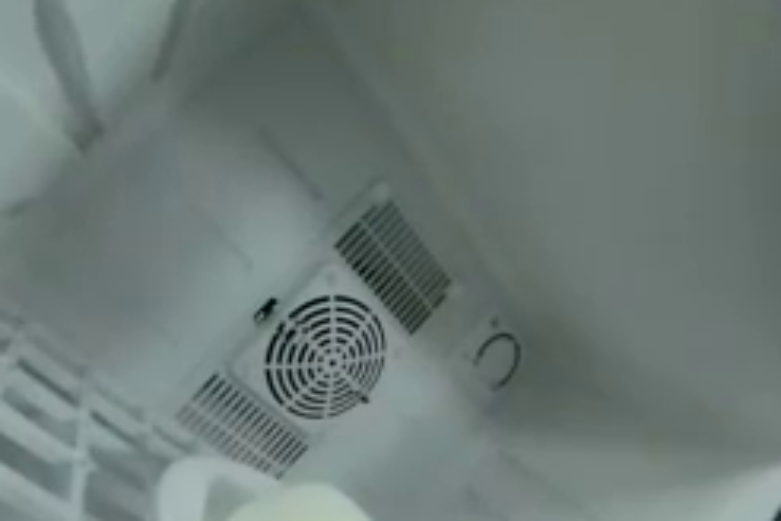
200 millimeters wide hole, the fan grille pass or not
yes
